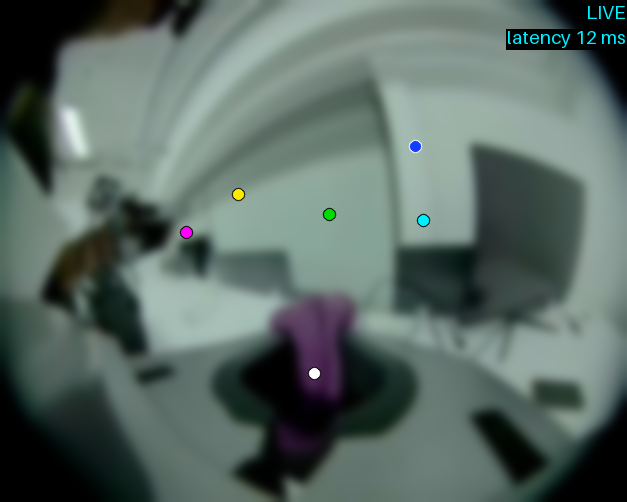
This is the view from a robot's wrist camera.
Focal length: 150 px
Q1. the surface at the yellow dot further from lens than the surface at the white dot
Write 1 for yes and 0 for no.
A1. 1

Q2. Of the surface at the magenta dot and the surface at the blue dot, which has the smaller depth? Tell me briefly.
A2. the surface at the blue dot

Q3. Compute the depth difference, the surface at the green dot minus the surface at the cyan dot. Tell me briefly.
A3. The surface at the green dot sits 0.380 meters further back.

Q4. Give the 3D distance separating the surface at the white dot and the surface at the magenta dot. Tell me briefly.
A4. About 2.760 meters.

